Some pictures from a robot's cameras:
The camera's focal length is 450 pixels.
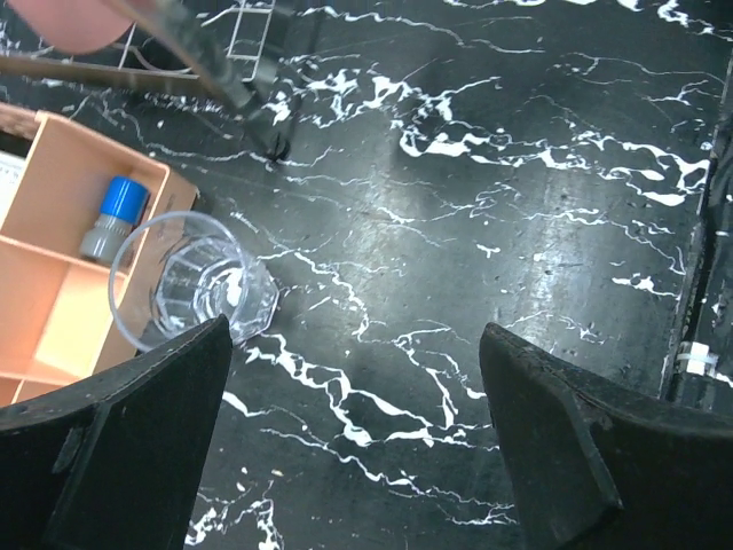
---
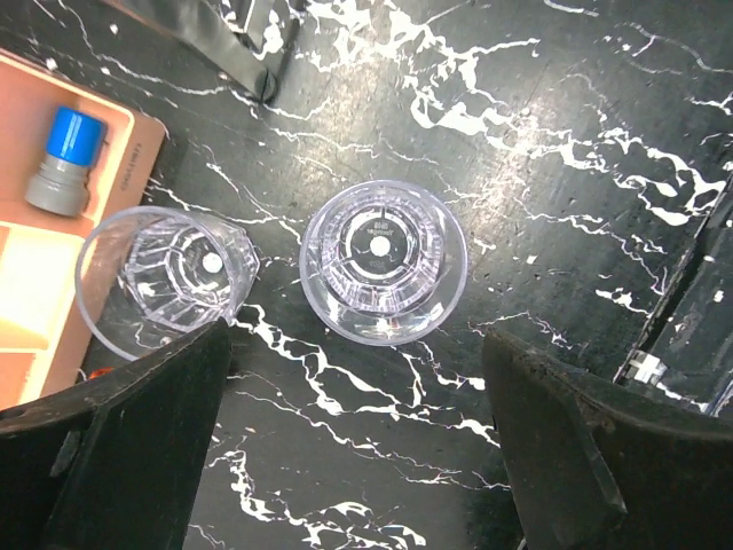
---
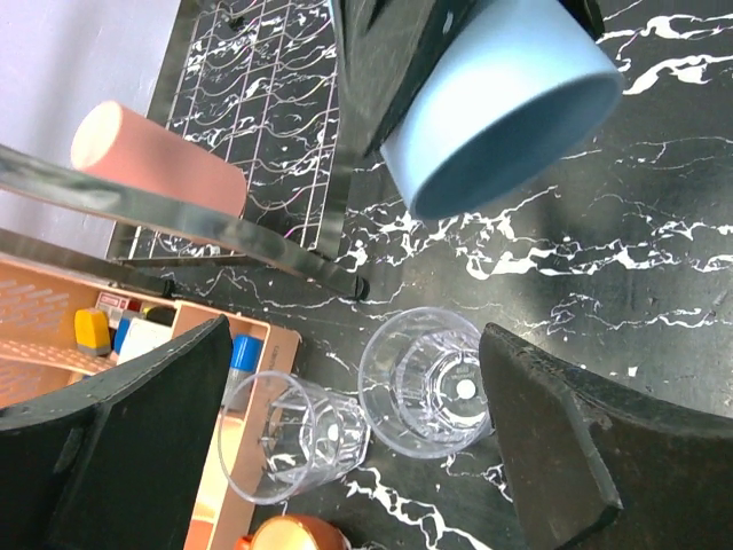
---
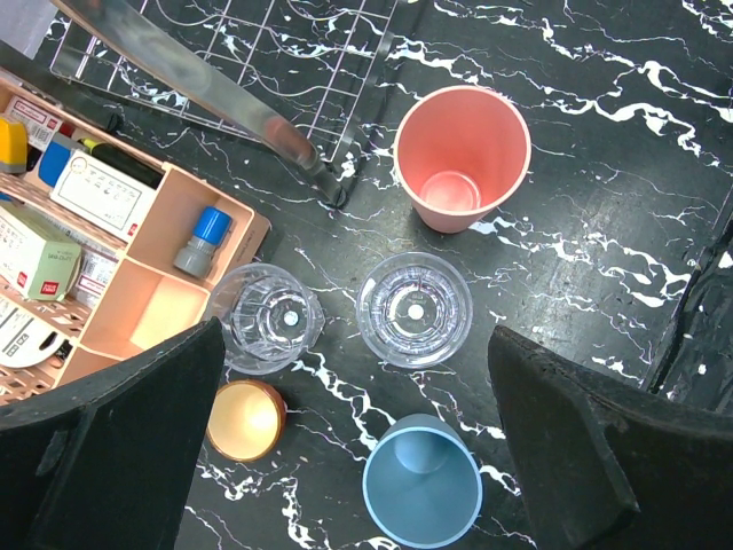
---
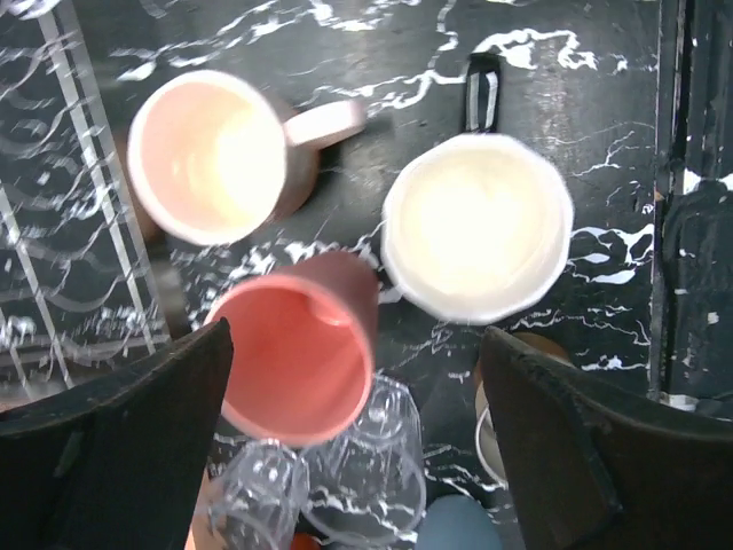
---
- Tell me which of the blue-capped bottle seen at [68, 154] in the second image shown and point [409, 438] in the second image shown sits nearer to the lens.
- The blue-capped bottle seen at [68, 154] in the second image shown
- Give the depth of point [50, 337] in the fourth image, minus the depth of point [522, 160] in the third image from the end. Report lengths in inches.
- 10 inches
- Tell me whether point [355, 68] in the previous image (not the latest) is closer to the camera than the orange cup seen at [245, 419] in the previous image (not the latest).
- No
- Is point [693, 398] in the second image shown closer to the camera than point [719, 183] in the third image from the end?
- No
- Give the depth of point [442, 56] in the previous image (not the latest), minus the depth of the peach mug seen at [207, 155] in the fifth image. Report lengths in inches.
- 6 inches
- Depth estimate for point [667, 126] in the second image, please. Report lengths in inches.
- 12 inches
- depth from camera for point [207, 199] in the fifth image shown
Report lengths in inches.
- 10 inches
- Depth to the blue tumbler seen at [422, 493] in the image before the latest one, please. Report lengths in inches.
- 14 inches
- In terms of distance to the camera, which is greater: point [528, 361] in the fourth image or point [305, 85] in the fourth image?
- Point [305, 85] in the fourth image
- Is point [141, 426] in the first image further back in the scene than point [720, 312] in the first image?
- No
